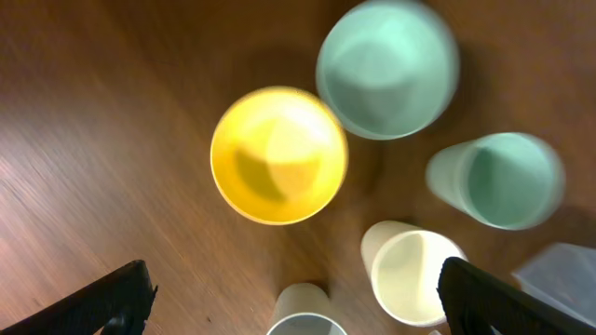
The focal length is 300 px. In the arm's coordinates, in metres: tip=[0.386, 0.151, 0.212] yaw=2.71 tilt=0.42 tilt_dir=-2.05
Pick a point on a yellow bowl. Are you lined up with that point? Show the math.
Yellow bowl: at (277, 143)
Spot straight below the gripper: (292, 194)
Offset right in the picture ≈ -0.015 m
Offset up in the picture ≈ 0.051 m
Picture right, in the arm's axes = (cos(yaw), sin(yaw)) = (cos(2.71), sin(2.71)) = (-0.908, 0.418)
Picture up, in the arm's axes = (-sin(yaw), cos(yaw)) = (-0.418, -0.908)
Move = offset right × picture right + offset up × picture up = -0.015 × (-0.908, 0.418) + 0.051 × (-0.418, -0.908) = (-0.008, -0.053) m
New position = tip + move = (0.386, 0.151) + (-0.008, -0.053) = (0.378, 0.098) m
Distance to move = √((-0.008)² + (-0.053)²) = 0.054 m
Lined up (within 0.02 m)? 0.054 ≥ 0.02, so no
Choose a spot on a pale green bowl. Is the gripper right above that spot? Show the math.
Pale green bowl: at (387, 64)
Spot straight below the gripper: (292, 194)
Offset right in the picture ≈ 0.096 m
Offset up in the picture ≈ 0.135 m
Picture right, in the arm's axes = (cos(yaw), sin(yaw)) = (cos(2.71), sin(2.71)) = (-0.908, 0.418)
Picture up, in the arm's axes = (-sin(yaw), cos(yaw)) = (-0.418, -0.908)
Move = offset right × picture right + offset up × picture up = 0.096 × (-0.908, 0.418) + 0.135 × (-0.418, -0.908) = (-0.144, -0.082) m
New position = tip + move = (0.386, 0.151) + (-0.144, -0.082) = (0.242, 0.069) m
Distance to move = √((-0.144)² + (-0.082)²) = 0.166 m
Lined up (within 0.02 m)? 0.166 ≥ 0.02, so no
